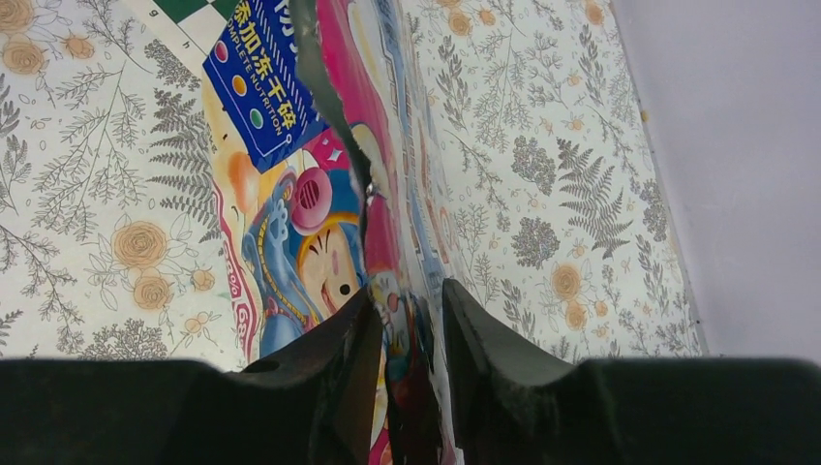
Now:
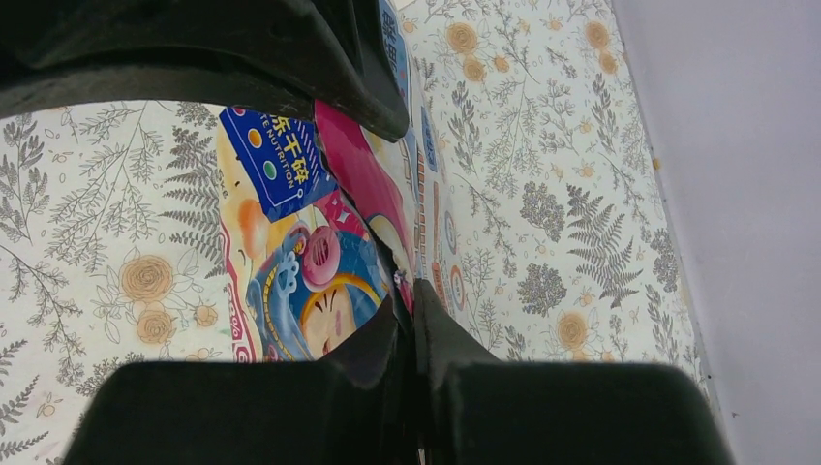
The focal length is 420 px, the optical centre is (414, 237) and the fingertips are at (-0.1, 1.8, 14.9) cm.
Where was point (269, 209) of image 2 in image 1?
[259, 160]
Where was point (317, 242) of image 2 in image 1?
[305, 185]
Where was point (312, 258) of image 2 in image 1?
[300, 202]
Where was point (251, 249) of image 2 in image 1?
[243, 204]
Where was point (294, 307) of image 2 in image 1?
[289, 254]
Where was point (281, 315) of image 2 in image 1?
[277, 264]
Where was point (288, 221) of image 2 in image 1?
[277, 169]
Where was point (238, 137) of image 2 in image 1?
[223, 86]
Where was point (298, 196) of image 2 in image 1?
[287, 142]
